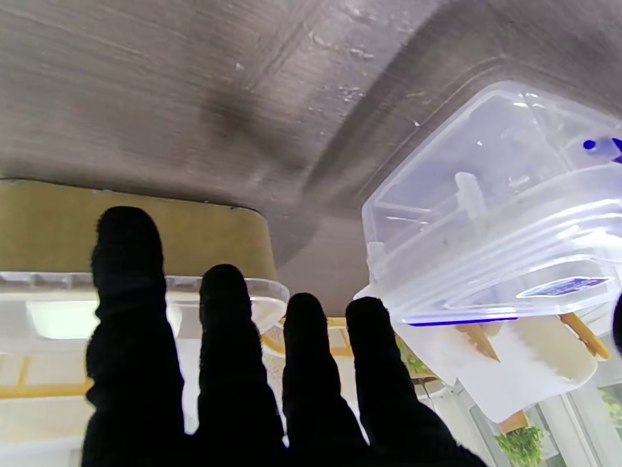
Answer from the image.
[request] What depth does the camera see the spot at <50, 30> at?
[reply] That's 10.3 centimetres.
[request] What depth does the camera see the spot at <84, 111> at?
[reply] That's 13.2 centimetres.
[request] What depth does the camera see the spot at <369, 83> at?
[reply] That's 14.3 centimetres.
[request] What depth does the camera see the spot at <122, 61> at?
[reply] That's 11.6 centimetres.
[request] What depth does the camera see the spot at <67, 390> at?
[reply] That's 32.2 centimetres.
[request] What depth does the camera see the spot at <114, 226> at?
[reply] That's 8.9 centimetres.
